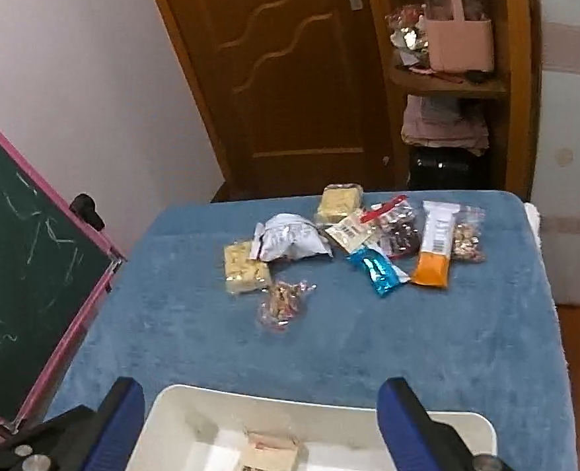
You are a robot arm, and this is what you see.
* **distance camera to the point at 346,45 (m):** 1.4
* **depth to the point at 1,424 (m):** 0.6
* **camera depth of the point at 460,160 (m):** 1.2
